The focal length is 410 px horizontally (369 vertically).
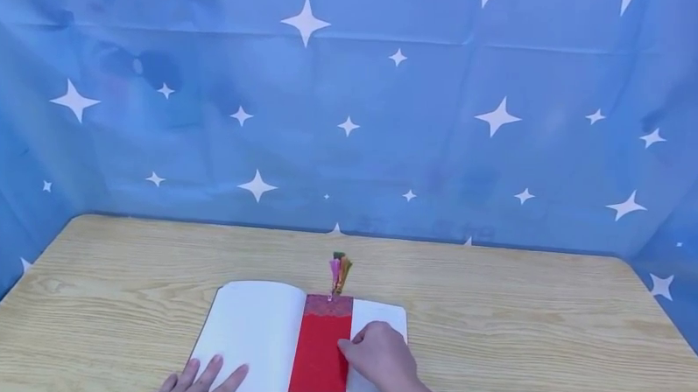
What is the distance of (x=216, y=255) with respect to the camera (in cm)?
65.8

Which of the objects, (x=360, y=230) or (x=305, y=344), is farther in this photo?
(x=360, y=230)

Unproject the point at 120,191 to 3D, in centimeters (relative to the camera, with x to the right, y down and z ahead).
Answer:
(-38.3, -0.9, 67.8)

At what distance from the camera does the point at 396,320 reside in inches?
21.97

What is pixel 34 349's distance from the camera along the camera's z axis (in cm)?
47.7

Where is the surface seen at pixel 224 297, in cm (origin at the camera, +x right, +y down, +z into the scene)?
(-18.2, 16.4, 58.0)

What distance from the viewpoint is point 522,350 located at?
572 mm

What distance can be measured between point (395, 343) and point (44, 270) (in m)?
0.537

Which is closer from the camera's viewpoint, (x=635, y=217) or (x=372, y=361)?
(x=372, y=361)

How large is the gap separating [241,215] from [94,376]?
0.353 m

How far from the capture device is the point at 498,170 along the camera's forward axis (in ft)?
2.238

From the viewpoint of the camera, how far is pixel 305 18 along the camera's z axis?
561 millimetres

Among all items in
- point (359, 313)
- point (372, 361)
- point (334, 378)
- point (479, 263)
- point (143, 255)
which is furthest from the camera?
point (479, 263)

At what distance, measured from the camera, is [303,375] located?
1.567 feet

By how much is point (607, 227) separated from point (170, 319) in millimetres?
731

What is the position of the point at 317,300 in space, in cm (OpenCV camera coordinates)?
(-4.6, 16.8, 58.3)

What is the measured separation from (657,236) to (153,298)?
0.800 meters

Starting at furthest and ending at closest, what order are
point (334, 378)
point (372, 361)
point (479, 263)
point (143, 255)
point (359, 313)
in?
point (479, 263)
point (143, 255)
point (359, 313)
point (334, 378)
point (372, 361)

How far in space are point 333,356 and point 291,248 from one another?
246 mm

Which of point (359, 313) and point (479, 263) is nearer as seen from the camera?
point (359, 313)

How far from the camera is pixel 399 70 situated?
59.6cm

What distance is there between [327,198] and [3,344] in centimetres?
50.2

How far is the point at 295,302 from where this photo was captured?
578mm
